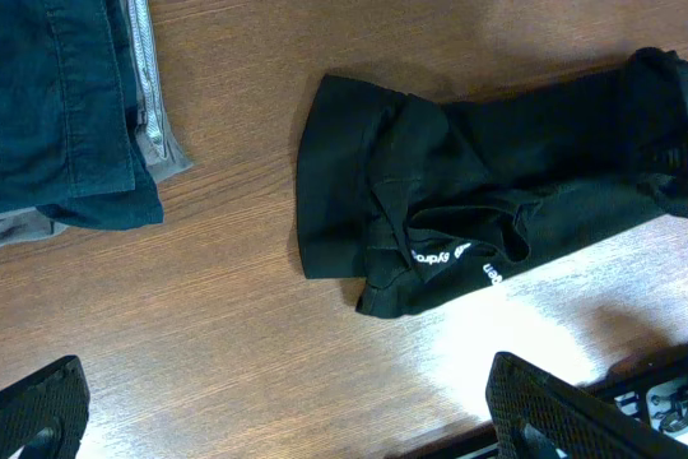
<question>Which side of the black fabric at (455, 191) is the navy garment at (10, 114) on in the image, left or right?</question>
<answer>Left</answer>
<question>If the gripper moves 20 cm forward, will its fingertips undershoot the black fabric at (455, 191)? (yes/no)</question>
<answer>Yes</answer>
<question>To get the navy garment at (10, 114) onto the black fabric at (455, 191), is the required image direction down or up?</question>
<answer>Down</answer>
